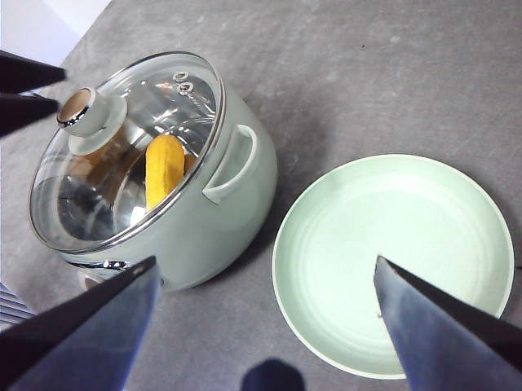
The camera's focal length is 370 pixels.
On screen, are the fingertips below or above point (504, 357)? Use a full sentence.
The fingertips appear above point (504, 357) in the picture.
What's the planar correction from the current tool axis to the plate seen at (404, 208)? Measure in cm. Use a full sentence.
The in-plane displacement from the gripper axis to the plate seen at (404, 208) amounts to 13.1cm to the right and 6.6cm down.
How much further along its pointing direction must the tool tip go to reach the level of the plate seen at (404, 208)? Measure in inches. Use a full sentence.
Counting only the direction the gripper points, the plate seen at (404, 208) is ahead of the jaw tips by 8.1in.
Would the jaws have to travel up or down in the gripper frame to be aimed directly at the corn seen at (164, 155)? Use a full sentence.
In the end effector's frame, the vertical direction toward the corn seen at (164, 155) is down.
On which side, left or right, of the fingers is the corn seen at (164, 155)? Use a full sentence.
For alignment with the corn seen at (164, 155), the direction of travel is left.
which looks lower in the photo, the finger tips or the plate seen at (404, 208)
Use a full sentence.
The finger tips are lower in the photo.
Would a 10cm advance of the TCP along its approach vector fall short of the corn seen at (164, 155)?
yep
